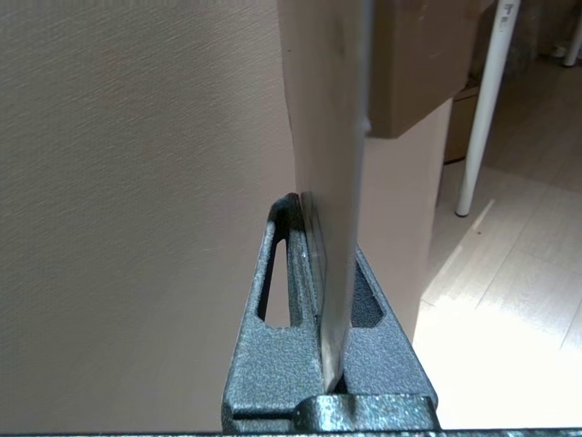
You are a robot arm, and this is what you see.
Report the point-to-point distance between the spot at (109, 182) and the spot at (496, 60). Use cm. Answer: 100.9 centimeters
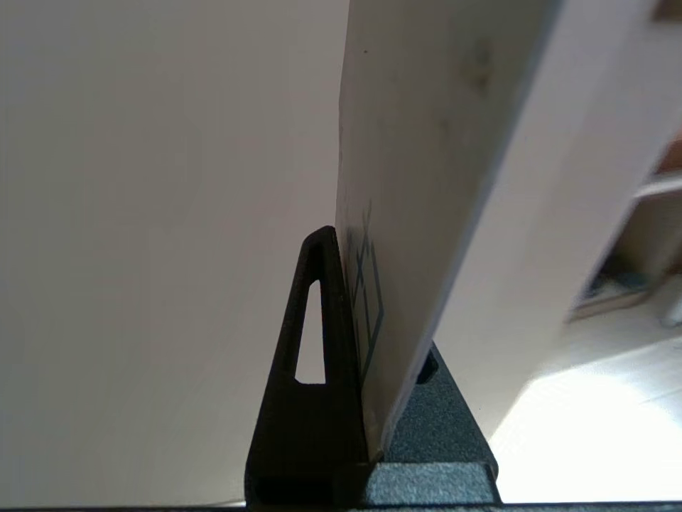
Report the point-to-point distance between the spot at (536, 230) and the spot at (597, 491). Use cm. Answer: 70.3 centimeters
